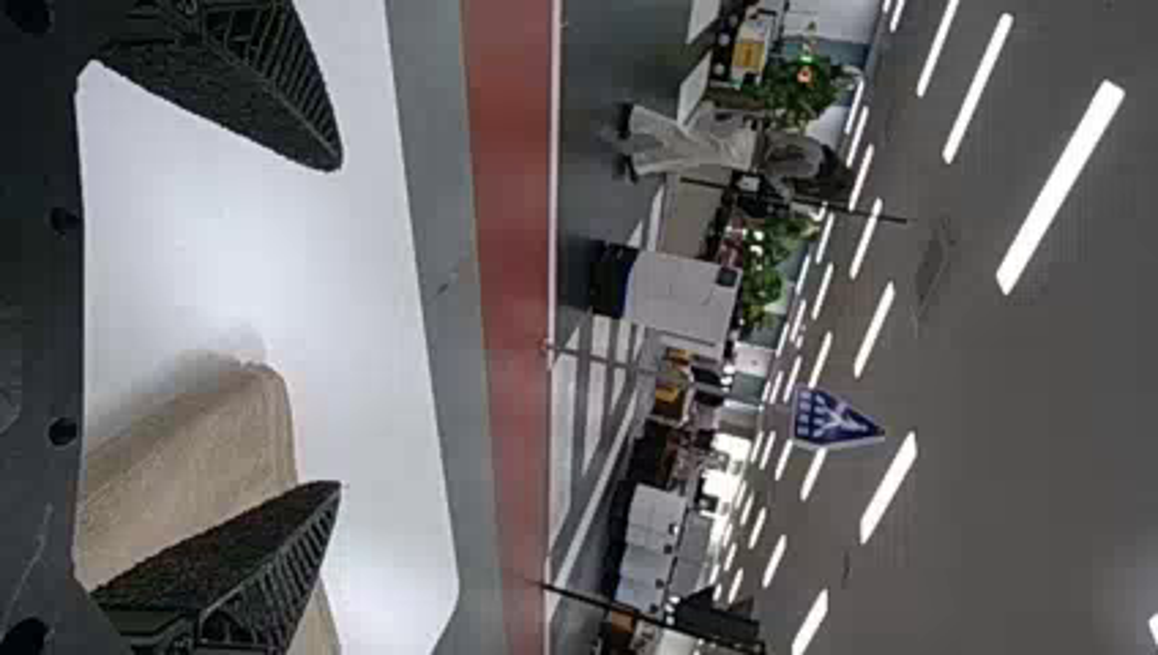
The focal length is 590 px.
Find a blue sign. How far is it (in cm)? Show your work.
Pixel: (831, 427)
Edge pixels: (793, 418), (869, 418)
Apparent span = 869 - 793 = 76 px
True span ≈ 40.7 cm
Depth = focal length × true span / apparent span = 590 × 40.7 / 76 = 316.0 cm
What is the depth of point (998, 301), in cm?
388.0
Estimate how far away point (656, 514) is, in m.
8.642
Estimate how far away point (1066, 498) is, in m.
2.752
